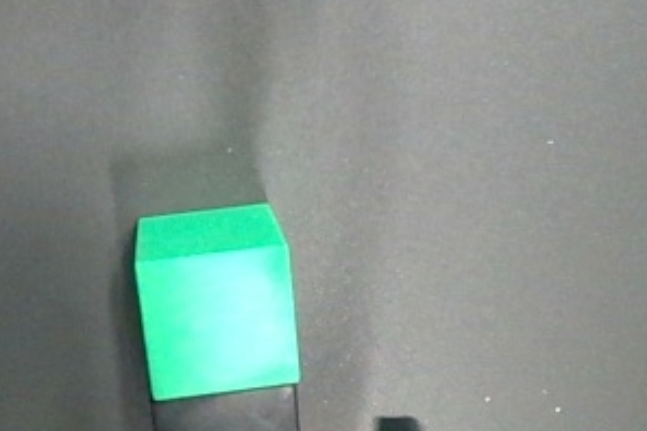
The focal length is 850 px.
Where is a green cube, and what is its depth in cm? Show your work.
Location: (214, 275)
Endpoints: (142, 310), (291, 291)
Size in the image = sqrt((291 - 142)^2 + (310 - 291)^2) = 150 px
Physical size ≈ 3.3 cm
Distance = focal length * physical size / size in the image = 850 * 3.3 / 150 = 18.7 cm
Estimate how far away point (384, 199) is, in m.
0.23
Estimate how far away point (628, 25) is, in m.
0.22
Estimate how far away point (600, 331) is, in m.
0.25
